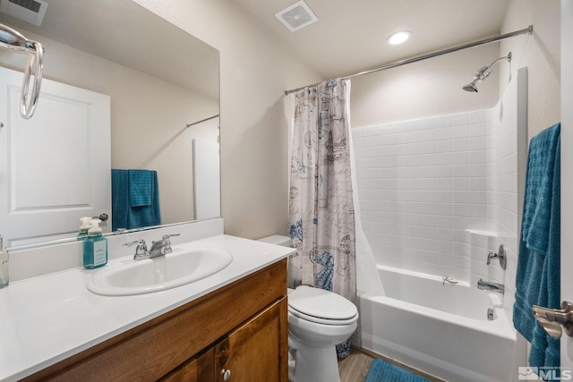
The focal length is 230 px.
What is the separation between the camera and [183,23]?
4.10 feet

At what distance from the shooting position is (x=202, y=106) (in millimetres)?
1335

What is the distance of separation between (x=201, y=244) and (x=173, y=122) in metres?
0.66

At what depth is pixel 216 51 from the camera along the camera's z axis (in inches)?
55.1

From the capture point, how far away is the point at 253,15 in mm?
1632

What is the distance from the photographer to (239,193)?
1.55 meters

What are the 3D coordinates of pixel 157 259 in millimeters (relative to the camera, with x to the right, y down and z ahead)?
(-559, 298, 1003)

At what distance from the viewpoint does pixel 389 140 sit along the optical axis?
227 centimetres

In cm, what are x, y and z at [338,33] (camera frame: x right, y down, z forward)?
(41, -124, 182)

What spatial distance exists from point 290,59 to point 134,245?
187 cm

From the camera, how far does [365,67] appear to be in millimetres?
2377

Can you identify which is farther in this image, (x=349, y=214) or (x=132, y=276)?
(x=349, y=214)

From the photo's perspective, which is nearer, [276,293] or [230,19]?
[276,293]

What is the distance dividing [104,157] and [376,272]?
1762 millimetres

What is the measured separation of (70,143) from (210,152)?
0.62m

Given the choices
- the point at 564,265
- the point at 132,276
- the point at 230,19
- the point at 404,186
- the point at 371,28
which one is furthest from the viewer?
the point at 404,186

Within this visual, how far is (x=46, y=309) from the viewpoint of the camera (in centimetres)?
59

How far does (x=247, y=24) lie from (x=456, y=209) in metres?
2.20

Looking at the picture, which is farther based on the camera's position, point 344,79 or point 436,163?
point 436,163

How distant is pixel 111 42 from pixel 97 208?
0.72 meters

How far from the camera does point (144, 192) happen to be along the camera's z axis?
1112 mm

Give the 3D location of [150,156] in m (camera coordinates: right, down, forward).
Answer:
(-0.66, -0.17, 1.13)

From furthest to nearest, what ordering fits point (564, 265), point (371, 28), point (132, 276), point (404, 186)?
point (404, 186) → point (371, 28) → point (132, 276) → point (564, 265)
